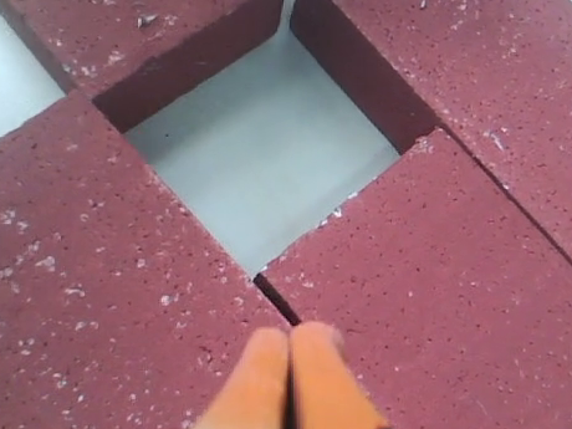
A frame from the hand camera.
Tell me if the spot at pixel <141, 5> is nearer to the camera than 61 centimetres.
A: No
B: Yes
B
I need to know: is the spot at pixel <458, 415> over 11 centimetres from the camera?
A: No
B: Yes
B
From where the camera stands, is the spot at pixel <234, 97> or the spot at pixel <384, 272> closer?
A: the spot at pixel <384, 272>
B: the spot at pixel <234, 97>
A
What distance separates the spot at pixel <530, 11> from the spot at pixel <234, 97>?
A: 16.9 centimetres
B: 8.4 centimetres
A
